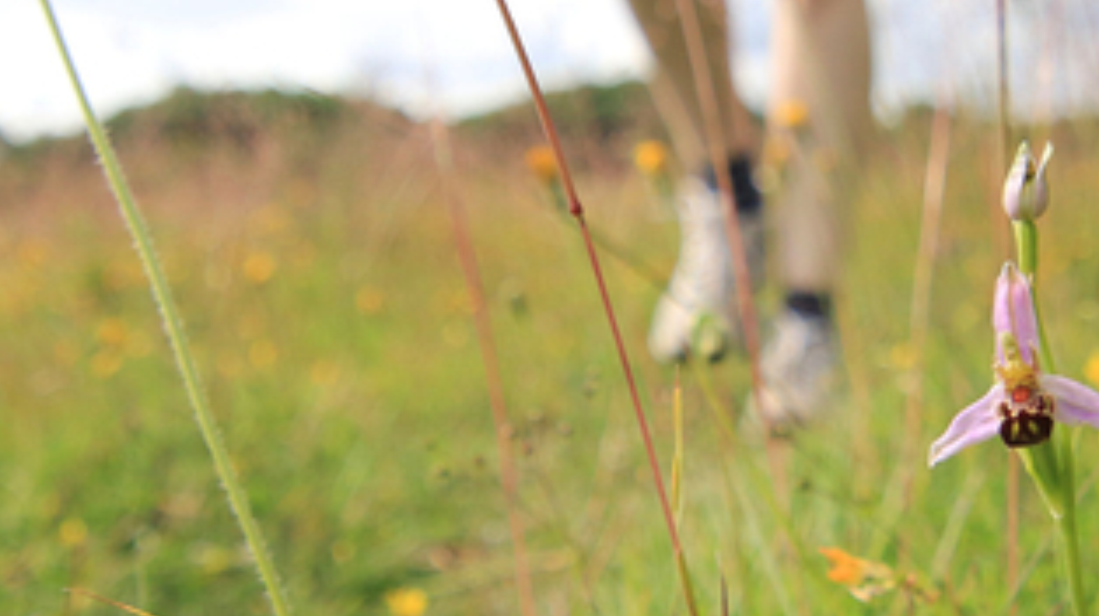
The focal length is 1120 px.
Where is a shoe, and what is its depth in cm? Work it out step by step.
Position in the image: (705, 278)
Endpoints: (684, 358), (719, 194)
Size in the image = sqrt((719 - 684)^2 + (358 - 194)^2) = 168 px
Real size: about 17.0 cm
Depth = focal length * real size / size in the image = 1120 * 17.0 / 168 = 113.3 cm
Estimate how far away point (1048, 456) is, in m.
0.371
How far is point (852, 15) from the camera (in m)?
1.073
